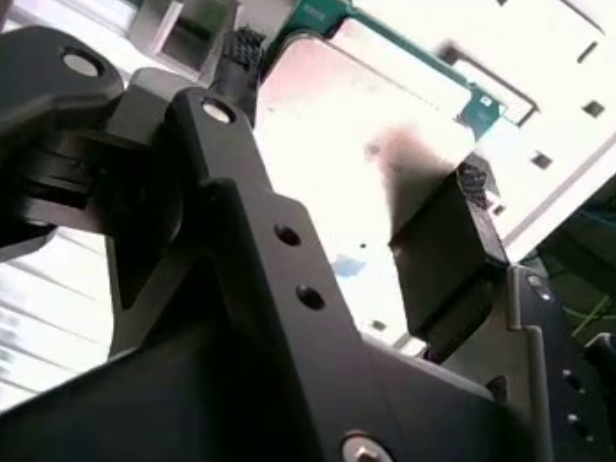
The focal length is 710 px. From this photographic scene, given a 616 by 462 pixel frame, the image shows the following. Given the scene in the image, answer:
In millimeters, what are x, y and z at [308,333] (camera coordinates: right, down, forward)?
(0, 11, 78)

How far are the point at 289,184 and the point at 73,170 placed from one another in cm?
5.8

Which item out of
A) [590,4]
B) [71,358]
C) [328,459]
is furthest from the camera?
[71,358]

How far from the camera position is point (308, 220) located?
0.097 metres

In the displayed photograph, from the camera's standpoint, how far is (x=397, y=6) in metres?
0.355

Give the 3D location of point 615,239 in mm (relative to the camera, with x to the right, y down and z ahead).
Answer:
(651, 20, 1505)

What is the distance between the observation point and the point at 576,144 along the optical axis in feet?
1.358

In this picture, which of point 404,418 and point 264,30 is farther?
point 264,30

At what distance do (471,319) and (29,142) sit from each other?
0.275 ft

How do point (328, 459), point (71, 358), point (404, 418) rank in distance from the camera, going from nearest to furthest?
point (328, 459)
point (404, 418)
point (71, 358)

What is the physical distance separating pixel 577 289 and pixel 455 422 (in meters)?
1.600

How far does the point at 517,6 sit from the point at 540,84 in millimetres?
46

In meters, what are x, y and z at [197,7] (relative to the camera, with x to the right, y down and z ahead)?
(-0.053, -0.106, 0.343)

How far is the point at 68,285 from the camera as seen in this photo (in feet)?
1.466

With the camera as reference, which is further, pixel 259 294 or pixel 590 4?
pixel 590 4

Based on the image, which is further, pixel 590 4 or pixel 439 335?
pixel 590 4

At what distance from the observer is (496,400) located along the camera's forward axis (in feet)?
0.334

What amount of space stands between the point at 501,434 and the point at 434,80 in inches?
3.19

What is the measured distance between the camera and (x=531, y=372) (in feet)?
0.328

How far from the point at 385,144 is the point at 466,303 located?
39 mm

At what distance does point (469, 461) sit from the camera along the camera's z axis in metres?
0.087

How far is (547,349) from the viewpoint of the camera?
0.105m

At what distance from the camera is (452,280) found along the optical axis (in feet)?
0.476
